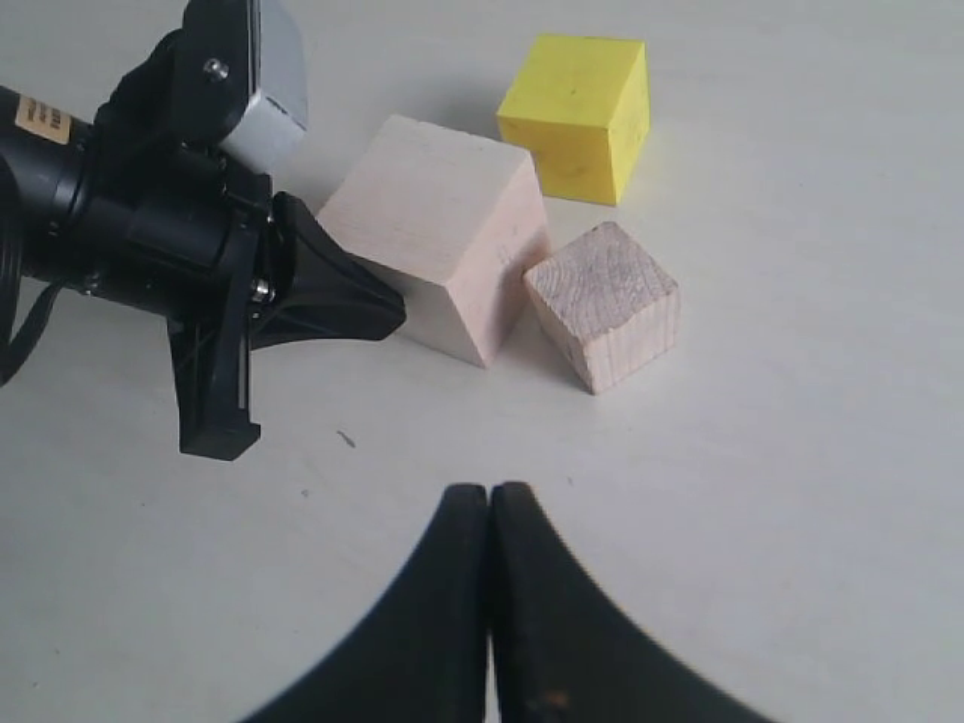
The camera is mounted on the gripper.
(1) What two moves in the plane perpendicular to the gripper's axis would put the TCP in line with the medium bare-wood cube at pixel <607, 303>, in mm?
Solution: Right: 56 mm, down: 26 mm.
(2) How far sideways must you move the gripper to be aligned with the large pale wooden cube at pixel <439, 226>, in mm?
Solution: Left: 17 mm.
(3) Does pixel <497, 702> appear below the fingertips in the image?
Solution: Yes.
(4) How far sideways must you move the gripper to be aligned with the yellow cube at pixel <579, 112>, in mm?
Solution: Right: 51 mm.
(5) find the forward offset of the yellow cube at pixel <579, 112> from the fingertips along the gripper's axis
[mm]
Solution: 278 mm.
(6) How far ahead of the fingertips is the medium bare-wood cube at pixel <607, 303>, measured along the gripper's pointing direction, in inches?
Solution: 7.9 in.
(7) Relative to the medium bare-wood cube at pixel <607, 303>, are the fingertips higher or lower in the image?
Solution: Lower.
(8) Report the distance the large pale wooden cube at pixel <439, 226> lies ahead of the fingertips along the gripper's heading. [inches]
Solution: 8.6 in.
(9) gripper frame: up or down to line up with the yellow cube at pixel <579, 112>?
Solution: Up.
